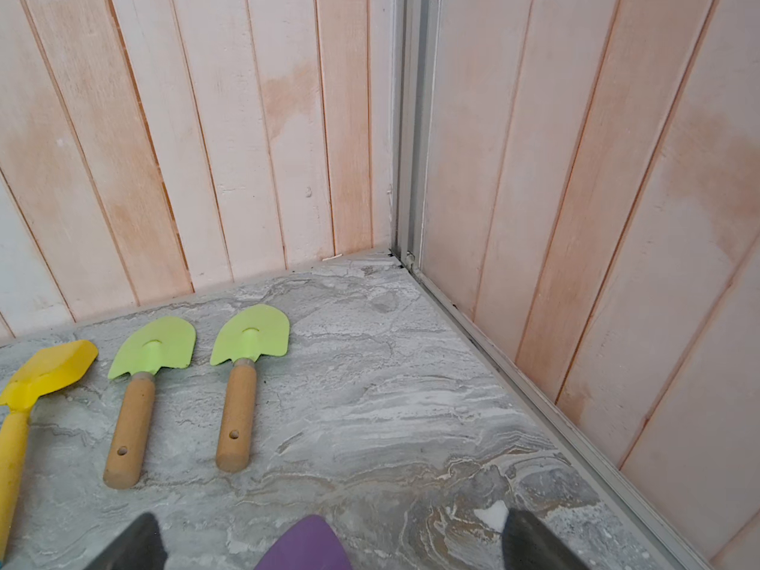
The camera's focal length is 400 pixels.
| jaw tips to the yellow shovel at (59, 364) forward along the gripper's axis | 22.8 centimeters |
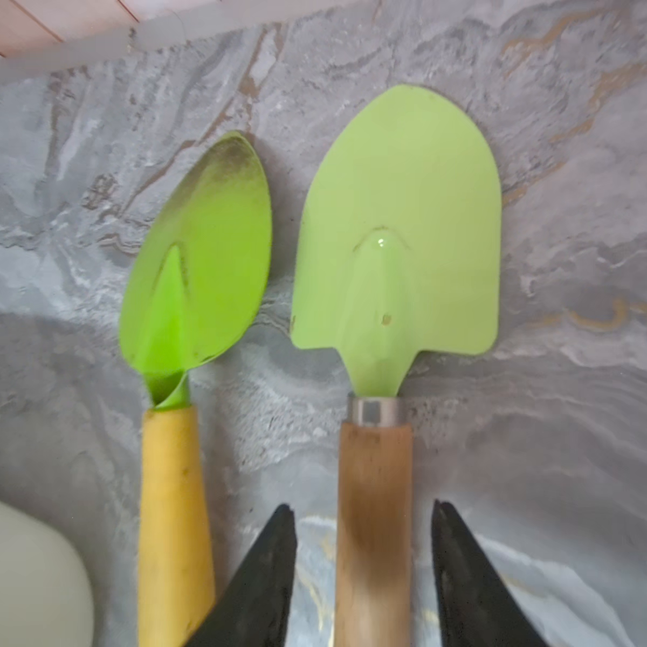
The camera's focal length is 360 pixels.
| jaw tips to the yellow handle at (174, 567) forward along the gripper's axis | 0.6 centimeters |
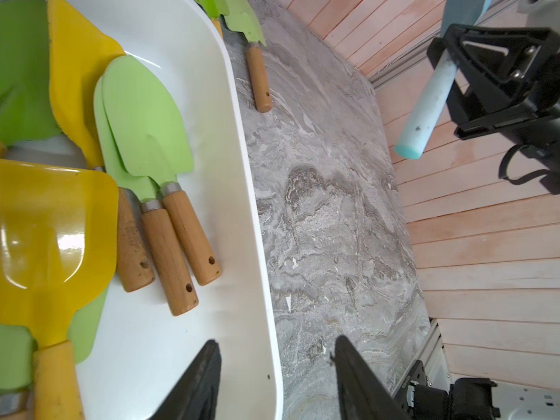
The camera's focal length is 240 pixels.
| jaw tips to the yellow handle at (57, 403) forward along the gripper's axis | 0.9 centimeters |
